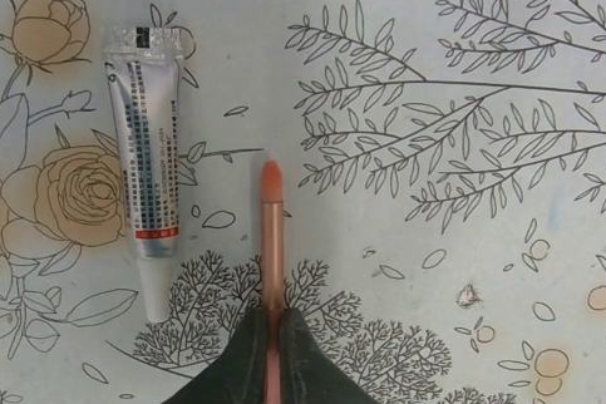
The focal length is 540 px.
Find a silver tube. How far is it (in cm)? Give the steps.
Location: (141, 48)
Edge pixels: (143, 26), (143, 286)
Span in the image = 286 − 26 = 260 px
Physical span ≈ 6.2 cm
Depth = focal length × physical span ÷ span in the image = 540 × 6.2 ÷ 260 = 12.9 cm
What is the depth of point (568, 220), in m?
0.150
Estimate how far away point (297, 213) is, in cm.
14.3
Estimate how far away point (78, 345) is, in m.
0.150
